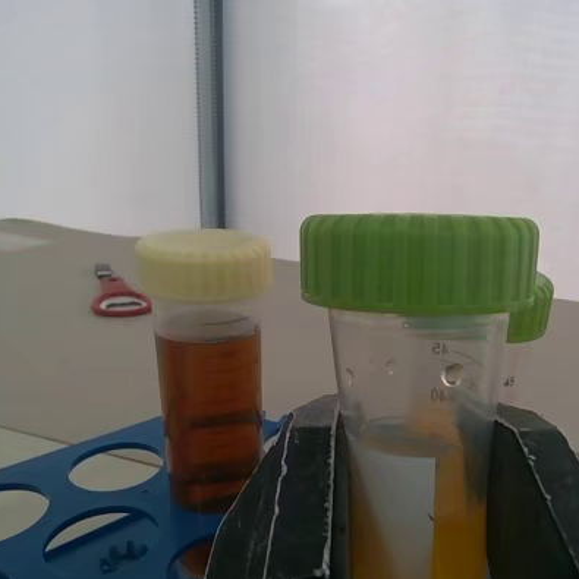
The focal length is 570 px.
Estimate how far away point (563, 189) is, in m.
0.752
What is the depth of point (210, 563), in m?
0.059
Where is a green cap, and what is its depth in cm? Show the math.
Pixel: (409, 264)
Edge pixels: (301, 264), (534, 264)
Apparent span = 534 - 301 = 233 px
Actual span ≈ 3.0 cm
Distance = focal length × actual span / apparent span = 570 × 3.0 / 233 = 7.3 cm
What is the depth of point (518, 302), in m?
0.071
